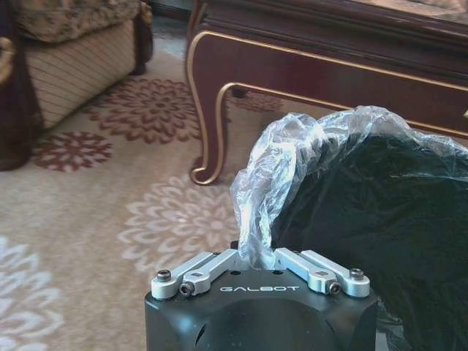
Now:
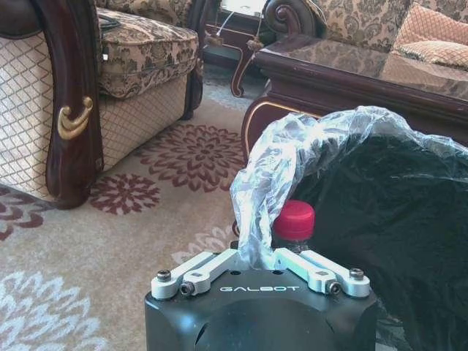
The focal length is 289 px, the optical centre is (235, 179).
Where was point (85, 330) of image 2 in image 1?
[34, 283]
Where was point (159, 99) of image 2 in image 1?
[101, 49]
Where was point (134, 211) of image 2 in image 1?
[84, 167]
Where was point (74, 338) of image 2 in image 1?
[23, 292]
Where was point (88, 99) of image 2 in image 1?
[6, 40]
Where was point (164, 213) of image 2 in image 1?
[117, 167]
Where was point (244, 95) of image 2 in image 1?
hidden
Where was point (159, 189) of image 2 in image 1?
[111, 144]
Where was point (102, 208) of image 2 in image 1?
[47, 166]
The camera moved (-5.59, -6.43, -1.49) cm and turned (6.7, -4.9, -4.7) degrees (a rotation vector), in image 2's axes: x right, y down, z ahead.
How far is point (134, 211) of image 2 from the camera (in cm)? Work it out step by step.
Match in image 1: (84, 167)
Lens distortion: small
With the camera's turn undone = (84, 167) rotated by (-6.7, 4.9, 4.7) degrees = (114, 190)
Parallax in y = 190 − 211 = -21 px
Pixels from centre = 190 − 179 = 11 px
Depth = (focal length × move down − pixels from centre × move ahead) ÷ parallax = (289 × (-6.43) − 11 × (-1.49)) ÷ (-21) = (-1858.27 − (-16.39)) ÷ (-21) = -1841.88 ÷ (-21) = 87.7 cm
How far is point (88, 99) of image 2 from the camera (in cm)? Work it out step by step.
Match in image 1: (6, 40)
Lens distortion: small
With the camera's turn undone = (6, 40) rotated by (-6.7, 4.9, 4.7) degrees = (63, 71)
Parallax in y = 71 − 99 = -28 px
Pixels from centre = 71 − 179 = -108 px
Depth = (focal length × move down − pixels from centre × move ahead) ÷ parallax = (289 × (-6.43) − (-108) × (-1.49)) ÷ (-28) = (-1858.27 − 160.92) ÷ (-28) = -2019.19 ÷ (-28) = 72.1 cm
